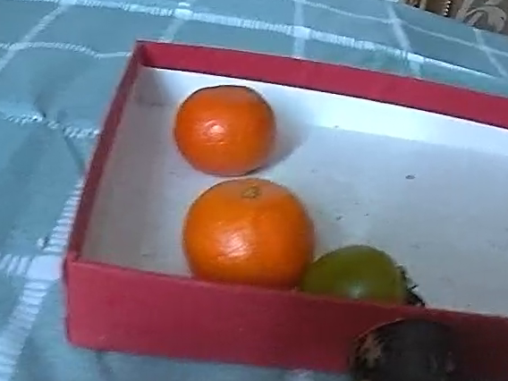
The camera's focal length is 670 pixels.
Query: Length of the green fruit at [352, 272] (longest side)? [centimetres]
Result: 2.9cm
Query: How far is the red tray at [461, 182] located from the green fruit at [352, 272]? [centimetres]
Result: 15.2cm
Query: Depth of the red tray at [461, 182] from the viewer? [centimetres]
Result: 32.8cm
